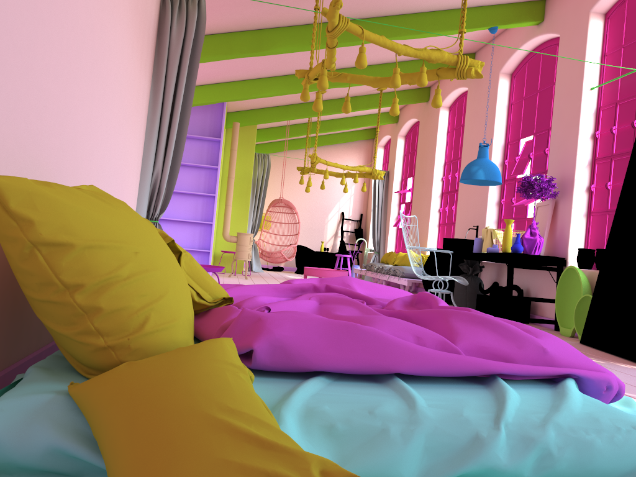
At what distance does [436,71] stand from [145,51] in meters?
2.55

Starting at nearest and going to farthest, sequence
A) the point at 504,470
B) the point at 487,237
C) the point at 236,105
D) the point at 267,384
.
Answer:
the point at 504,470 < the point at 267,384 < the point at 487,237 < the point at 236,105

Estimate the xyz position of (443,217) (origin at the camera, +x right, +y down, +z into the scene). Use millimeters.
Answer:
(2351, -510, 10349)

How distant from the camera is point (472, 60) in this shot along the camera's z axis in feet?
15.9

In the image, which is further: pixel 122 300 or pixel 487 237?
pixel 487 237

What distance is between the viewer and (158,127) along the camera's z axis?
182 inches

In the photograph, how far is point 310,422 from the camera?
4.95 ft

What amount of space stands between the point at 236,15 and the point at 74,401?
5402 millimetres

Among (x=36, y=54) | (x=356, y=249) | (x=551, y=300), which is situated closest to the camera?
(x=36, y=54)

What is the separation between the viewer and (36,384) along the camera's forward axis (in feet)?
4.96

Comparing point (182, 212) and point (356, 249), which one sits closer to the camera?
point (182, 212)

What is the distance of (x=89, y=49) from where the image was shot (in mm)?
2688

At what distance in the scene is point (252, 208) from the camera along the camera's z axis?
502 inches

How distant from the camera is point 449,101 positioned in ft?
33.9

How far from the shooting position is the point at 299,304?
2383 mm

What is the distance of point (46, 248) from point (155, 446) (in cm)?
65

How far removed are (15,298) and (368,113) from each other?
11.6m

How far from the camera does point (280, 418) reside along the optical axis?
1461mm

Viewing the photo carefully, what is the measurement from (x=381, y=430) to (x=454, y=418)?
233mm

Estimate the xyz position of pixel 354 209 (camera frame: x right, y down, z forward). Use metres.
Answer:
(1.00, -0.97, 15.17)

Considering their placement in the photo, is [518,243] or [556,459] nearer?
[556,459]

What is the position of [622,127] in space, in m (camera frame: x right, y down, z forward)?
(3.17, -1.22, 5.74)

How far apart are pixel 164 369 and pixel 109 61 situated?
7.70 feet
